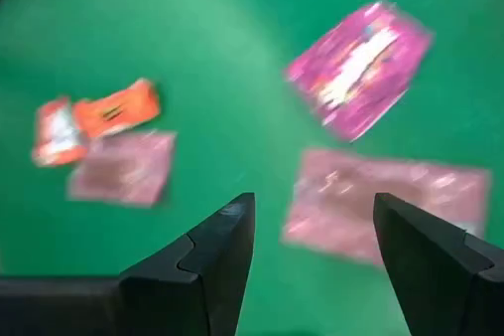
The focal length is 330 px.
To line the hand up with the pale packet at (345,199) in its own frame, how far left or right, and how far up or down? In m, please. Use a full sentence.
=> The sideways and vertical offset from the gripper's axis to the pale packet at (345,199) is 0.022 m to the right and 0.040 m down.
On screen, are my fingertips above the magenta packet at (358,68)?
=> No.
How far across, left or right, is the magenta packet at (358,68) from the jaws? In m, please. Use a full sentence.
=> The side-to-side move that centers the gripper on the magenta packet at (358,68) is 0.031 m to the right.
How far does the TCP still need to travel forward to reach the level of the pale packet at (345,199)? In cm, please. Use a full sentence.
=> The pale packet at (345,199) lies ahead of the gripper tips, along the gripper axis, by 8.5 cm.
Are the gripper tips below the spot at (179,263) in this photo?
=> No.
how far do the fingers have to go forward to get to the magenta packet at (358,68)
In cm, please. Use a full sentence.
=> The gripper's remaining advance to be level with the magenta packet at (358,68) is 11.7 cm.
